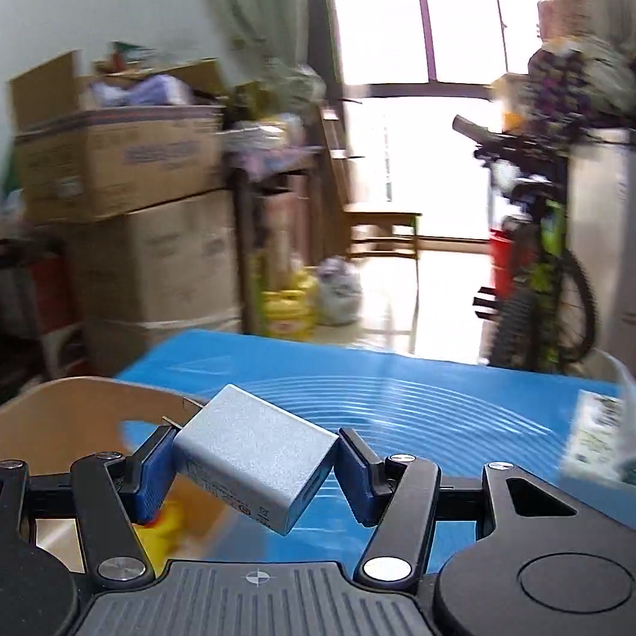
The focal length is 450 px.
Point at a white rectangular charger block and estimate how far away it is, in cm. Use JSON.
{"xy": [264, 459], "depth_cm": 12.0}
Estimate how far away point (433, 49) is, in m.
2.370
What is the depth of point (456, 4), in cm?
216.0
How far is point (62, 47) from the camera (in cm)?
133.9
